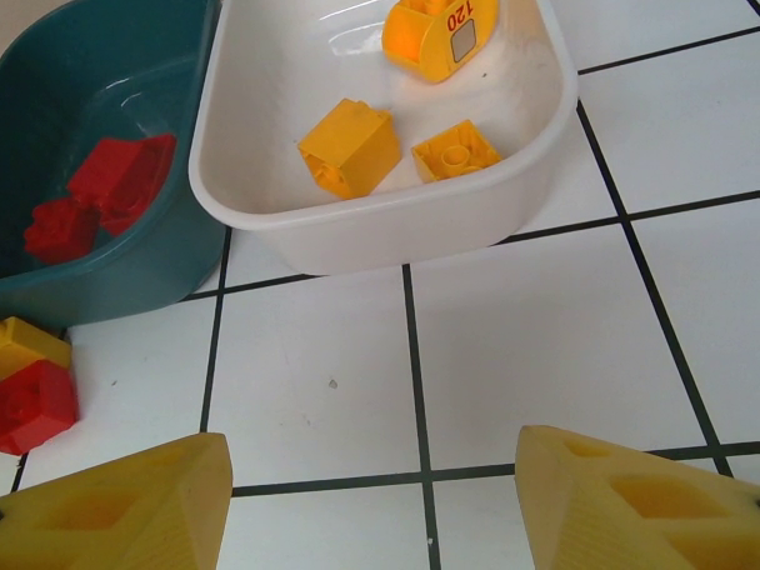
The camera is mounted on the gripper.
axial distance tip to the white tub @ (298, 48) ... 0.309 meters
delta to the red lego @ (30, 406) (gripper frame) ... Left by 0.157 meters, then down by 0.085 meters, then forward by 0.109 meters
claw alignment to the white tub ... Left by 0.046 meters, then up by 0.061 meters
